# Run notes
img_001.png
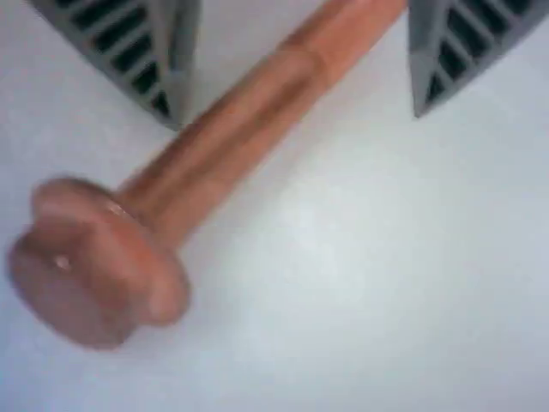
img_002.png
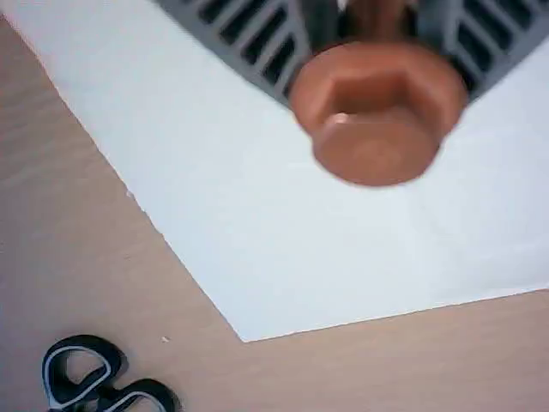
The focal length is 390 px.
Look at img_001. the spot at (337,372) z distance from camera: 136 mm
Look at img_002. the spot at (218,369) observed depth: 207 mm
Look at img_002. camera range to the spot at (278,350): 205 mm
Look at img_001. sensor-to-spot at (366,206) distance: 114 mm
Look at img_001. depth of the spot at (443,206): 108 mm
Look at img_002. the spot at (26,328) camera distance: 203 mm
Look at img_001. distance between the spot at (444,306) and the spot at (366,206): 38 mm
